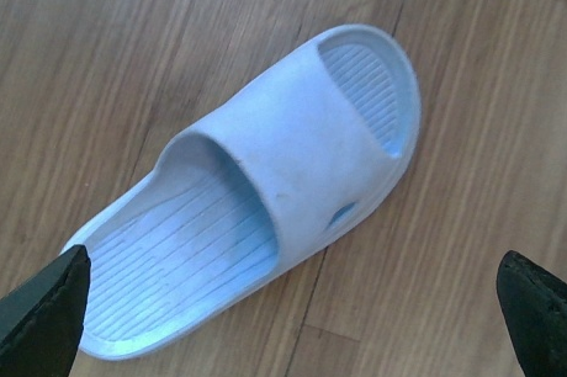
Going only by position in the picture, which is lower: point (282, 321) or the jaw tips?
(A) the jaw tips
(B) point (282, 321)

B

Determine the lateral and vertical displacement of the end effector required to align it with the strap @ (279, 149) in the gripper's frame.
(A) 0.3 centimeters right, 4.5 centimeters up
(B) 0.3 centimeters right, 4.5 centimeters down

B

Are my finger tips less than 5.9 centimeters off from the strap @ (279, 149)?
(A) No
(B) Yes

A

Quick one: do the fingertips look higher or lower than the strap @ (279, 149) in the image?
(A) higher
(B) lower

B

